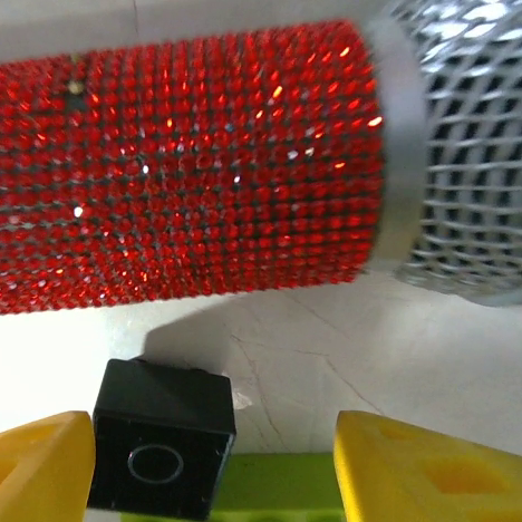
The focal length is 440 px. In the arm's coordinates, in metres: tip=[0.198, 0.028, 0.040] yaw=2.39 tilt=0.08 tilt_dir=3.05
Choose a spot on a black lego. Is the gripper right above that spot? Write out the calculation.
Black lego: pixel (161, 452)
Spot straight below the gripper: (212, 425)
Offset right in the image ≈ -0.012 m
Offset up in the image ≈ -0.006 m
Image right, in the arm's axes = (cos(yaw), sin(yaw)) = (cos(2.39), sin(2.39)) = (-0.731, 0.683)
Image up, in the arm's axes = (-sin(yaw), cos(yaw)) = (-0.683, -0.731)
Move = offset right × image right + offset up × image up = -0.012 × (-0.731, 0.683) + (-0.006) × (-0.683, -0.731) = (0.013, -0.004) m
New position = tip + move = (0.198, 0.028) + (0.013, -0.004) = (0.211, 0.024) m
Length of the move = √(0.013² + (-0.004)²) = 0.014 m
Lined up (within 0.02 m)? 0.014 < 0.02, so yes
